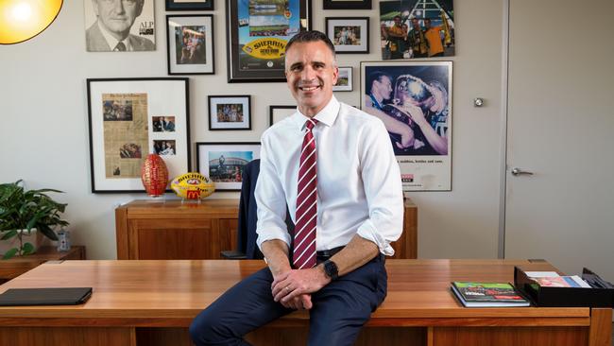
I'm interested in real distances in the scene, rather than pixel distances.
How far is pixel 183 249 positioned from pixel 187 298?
1.84 metres

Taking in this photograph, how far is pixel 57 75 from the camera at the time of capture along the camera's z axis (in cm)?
402

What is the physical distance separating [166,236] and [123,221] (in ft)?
0.98

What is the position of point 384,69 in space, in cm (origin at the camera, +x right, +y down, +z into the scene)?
(55, -73, 400)

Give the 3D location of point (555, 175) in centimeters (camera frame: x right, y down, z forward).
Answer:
(177, 2, 405)

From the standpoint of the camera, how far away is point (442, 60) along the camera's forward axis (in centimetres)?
399

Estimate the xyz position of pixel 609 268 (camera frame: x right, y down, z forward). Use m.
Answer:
(2.18, 0.68, 4.09)

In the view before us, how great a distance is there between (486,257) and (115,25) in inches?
122

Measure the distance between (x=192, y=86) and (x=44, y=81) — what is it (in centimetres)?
104

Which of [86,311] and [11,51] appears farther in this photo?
[11,51]

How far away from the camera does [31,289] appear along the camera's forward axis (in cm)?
198

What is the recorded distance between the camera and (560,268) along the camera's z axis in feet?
13.5

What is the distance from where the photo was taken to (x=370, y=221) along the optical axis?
6.32 feet

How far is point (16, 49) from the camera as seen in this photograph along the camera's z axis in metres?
4.00

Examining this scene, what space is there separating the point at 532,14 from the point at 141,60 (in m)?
2.75

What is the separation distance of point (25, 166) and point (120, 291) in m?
2.55

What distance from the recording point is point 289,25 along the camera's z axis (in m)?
3.96

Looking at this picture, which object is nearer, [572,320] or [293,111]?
[572,320]

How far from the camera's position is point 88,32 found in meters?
3.98

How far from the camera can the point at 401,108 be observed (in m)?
4.04
